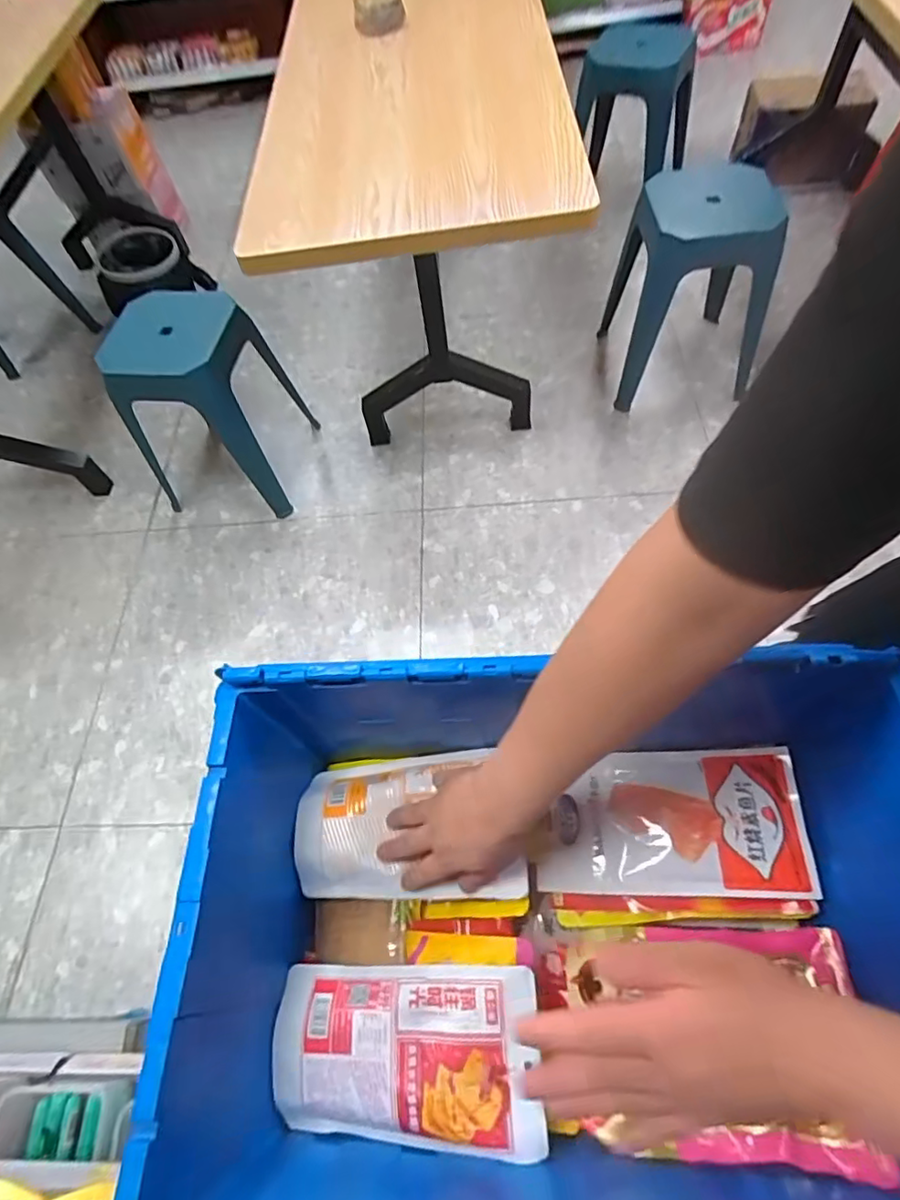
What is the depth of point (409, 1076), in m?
0.506
